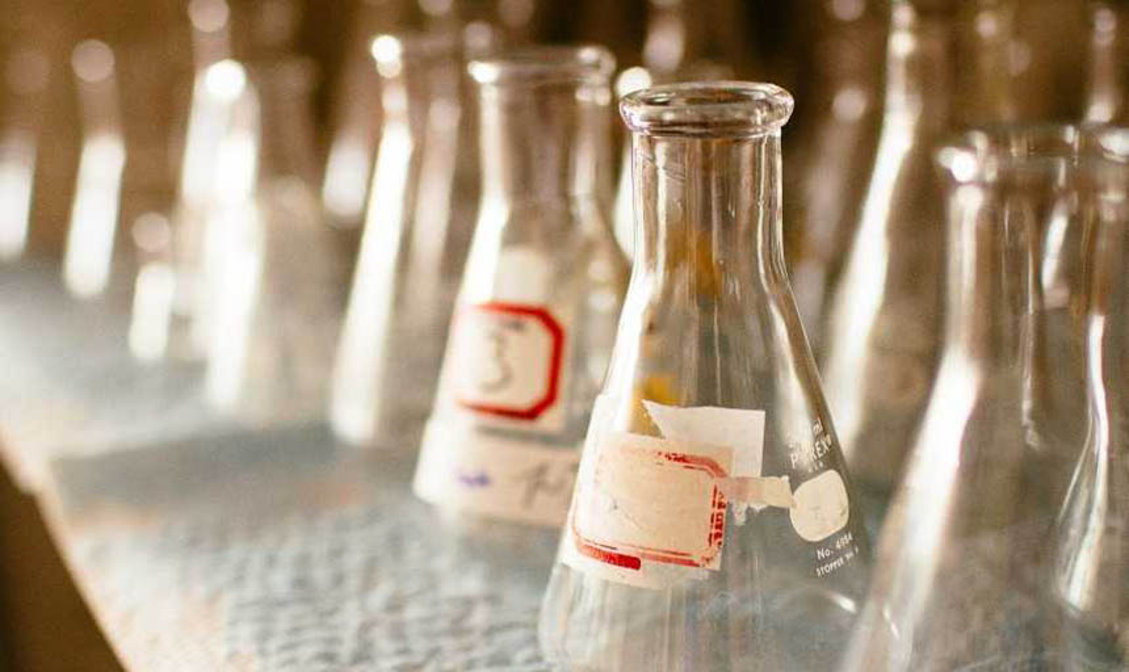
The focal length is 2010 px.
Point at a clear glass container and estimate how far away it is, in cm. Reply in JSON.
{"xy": [525, 310], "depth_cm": 52.5}
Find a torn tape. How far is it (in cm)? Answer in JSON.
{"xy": [758, 491], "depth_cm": 42.3}
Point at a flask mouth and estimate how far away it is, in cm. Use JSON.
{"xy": [708, 109], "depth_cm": 41.5}
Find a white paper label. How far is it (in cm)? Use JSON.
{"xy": [667, 494], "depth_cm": 42.1}
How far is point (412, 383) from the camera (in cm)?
63.8
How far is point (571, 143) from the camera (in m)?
0.54
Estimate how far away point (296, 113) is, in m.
0.76
